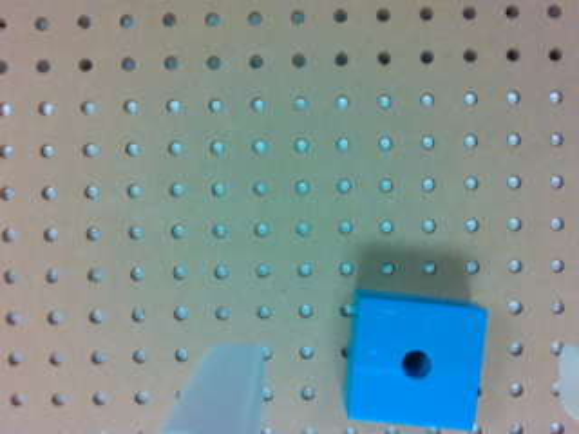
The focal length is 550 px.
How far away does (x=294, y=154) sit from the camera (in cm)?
32.6

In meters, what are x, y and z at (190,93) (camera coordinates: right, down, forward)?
(-0.058, -0.072, 0.325)

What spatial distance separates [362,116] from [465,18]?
0.266 feet

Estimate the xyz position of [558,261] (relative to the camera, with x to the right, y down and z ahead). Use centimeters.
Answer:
(15.7, 2.7, 32.9)

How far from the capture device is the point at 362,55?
1.059 ft

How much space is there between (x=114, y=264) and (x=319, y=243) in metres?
0.121

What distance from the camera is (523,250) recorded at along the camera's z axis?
1.076 feet

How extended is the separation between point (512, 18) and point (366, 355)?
0.687 feet

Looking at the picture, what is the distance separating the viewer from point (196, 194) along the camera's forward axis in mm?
327

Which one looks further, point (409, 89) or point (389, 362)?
point (409, 89)

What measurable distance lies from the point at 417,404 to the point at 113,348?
0.582ft

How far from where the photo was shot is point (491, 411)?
33.2 centimetres

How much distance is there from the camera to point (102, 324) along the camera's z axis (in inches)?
13.00

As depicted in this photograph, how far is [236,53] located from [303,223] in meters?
0.106

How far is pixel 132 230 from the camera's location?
0.328 meters

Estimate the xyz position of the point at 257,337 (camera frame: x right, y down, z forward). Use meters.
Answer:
(-0.019, 0.072, 0.330)

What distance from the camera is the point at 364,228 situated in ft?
1.074

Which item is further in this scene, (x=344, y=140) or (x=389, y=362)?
(x=344, y=140)

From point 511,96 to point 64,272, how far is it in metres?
0.281

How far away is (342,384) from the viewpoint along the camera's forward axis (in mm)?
331

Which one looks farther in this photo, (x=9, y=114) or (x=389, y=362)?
(x=9, y=114)
